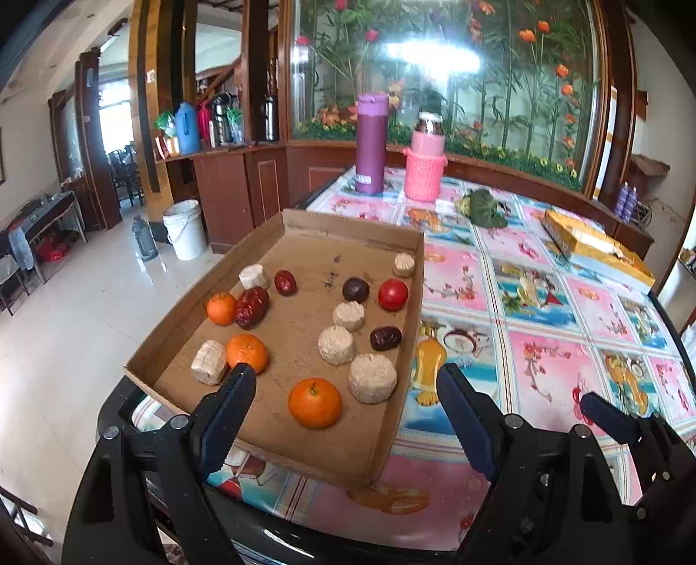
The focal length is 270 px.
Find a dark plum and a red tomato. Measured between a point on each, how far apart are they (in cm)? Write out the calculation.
Dark plum: pixel (356, 290), depth ~ 26.3 cm
Red tomato: pixel (393, 294), depth ~ 25.4 cm
Gap in the image plane ~ 3.6 cm
Depth gap = 26.3 - 25.4 = 0.9 cm
Total distance = sqrt(gap in the image plane**2 + depth gap**2) = sqrt(3.6**2 + 0.9**2) = 3.7 cm
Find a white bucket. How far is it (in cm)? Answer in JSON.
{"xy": [185, 230], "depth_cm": 157.9}
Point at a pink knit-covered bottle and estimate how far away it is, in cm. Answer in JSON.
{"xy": [425, 165], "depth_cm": 46.7}
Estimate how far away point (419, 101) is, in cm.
108.9
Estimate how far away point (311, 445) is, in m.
0.159
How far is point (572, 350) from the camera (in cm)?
22.0
